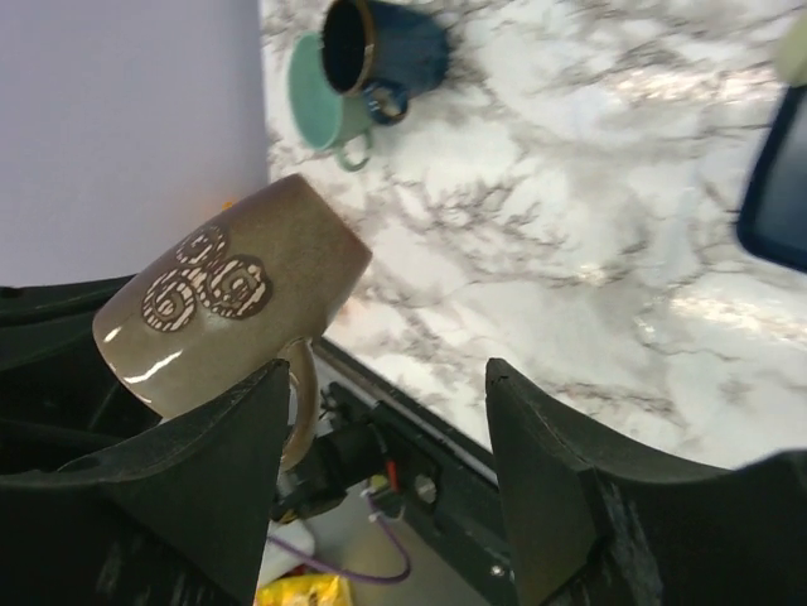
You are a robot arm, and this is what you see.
Does the mug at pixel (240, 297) come before or after the image centre in a right-to-left scan?
After.
A list sorted from nearest to farthest from the camera puts the mug before the green cup. Is that order wrong or correct?
Correct.
If the mug had to be moved to sit on the centre marker, should it go right or left?
Right.
